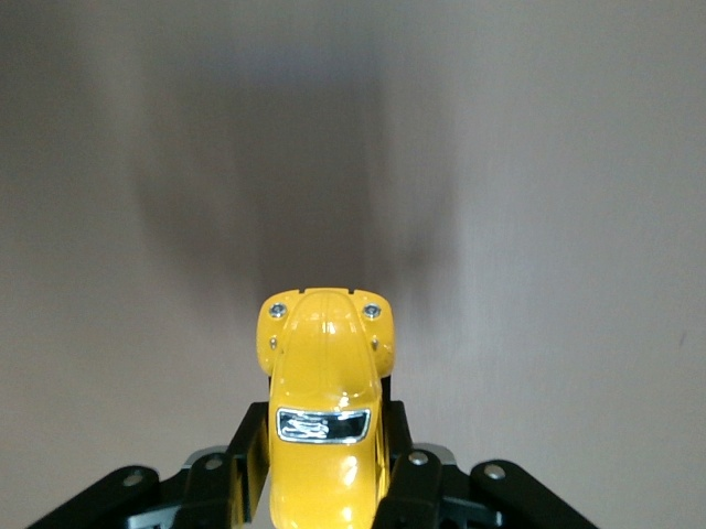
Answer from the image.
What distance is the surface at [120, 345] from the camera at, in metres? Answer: 0.203 metres, roughly.
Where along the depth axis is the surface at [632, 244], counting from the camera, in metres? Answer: The surface at [632, 244] sits about 0.178 metres away.
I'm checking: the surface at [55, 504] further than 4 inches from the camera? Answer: Yes
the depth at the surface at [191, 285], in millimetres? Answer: 193 millimetres, roughly.
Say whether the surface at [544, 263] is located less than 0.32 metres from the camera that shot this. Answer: Yes
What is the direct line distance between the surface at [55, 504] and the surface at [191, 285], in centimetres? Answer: It's about 14.7 centimetres.
